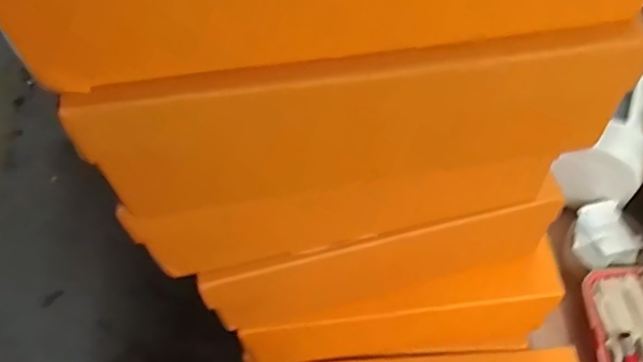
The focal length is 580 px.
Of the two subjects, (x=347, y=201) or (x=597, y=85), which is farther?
(x=347, y=201)

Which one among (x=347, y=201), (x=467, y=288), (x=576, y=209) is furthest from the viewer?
(x=576, y=209)

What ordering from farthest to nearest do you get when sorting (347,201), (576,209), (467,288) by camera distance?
(576,209), (467,288), (347,201)

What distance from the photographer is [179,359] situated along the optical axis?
4.408 feet

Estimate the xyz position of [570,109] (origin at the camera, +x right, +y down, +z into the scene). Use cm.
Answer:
(14.5, -4.2, 32.6)

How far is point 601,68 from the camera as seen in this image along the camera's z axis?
30.6 centimetres

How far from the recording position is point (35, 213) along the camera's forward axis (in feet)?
5.186

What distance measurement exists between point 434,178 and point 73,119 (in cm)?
21.0

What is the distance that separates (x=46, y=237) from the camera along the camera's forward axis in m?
1.518

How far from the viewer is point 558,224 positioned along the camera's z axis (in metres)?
0.713

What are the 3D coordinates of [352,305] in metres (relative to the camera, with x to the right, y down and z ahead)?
(0.029, 0.111, 0.514)

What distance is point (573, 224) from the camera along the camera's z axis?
0.695 meters

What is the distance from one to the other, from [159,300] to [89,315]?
0.303 meters

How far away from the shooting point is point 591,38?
0.970ft

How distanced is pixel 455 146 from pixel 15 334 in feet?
4.542

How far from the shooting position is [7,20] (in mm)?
258

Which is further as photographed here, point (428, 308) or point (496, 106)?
point (428, 308)

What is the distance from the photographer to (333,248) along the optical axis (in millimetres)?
447

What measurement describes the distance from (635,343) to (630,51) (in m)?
0.413

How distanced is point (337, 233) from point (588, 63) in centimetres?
21.2

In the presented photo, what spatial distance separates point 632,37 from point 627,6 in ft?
0.060

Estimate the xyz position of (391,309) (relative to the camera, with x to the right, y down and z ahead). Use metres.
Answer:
(0.065, 0.117, 0.520)

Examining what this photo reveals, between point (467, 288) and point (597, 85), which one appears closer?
point (597, 85)
